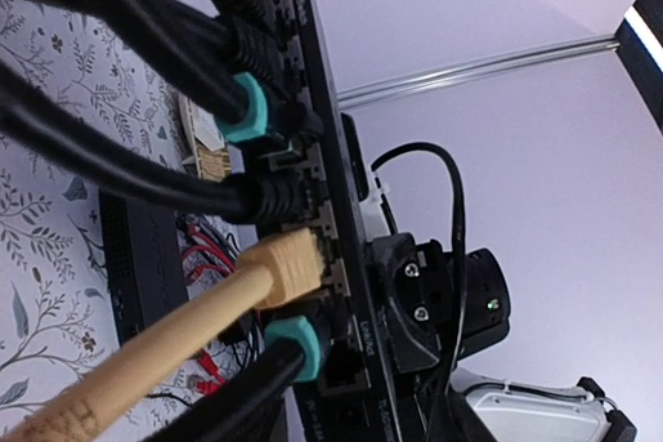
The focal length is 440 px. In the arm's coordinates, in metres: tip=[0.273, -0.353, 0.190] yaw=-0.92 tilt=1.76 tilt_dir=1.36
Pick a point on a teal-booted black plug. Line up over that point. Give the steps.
Teal-booted black plug: at (309, 331)
Going straight down, the gripper lands: left of the image
Offset right in the image ~ -0.022 m (measured parallel to the ground, though from here the point appears right of the landing spot)
Offset up in the image ~ -0.026 m
Image right, in the arm's axes = (cos(yaw), sin(yaw)) = (cos(-0.92), sin(-0.92)) = (0.606, -0.796)
Image up, in the arm's axes = (-sin(yaw), cos(yaw)) = (0.796, 0.606)
Move = offset right * image right + offset up * image up = -0.022 * (0.606, -0.796) + (-0.026) * (0.796, 0.606) = (-0.034, 0.002) m
New position = tip + move = (0.273, -0.353) + (-0.034, 0.002) = (0.239, -0.351) m
Length of the move = sqrt((-0.034)**2 + 0.002**2) = 0.034 m
Lined up to begin with (within 0.02 m)? 0.034 >= 0.02, so no
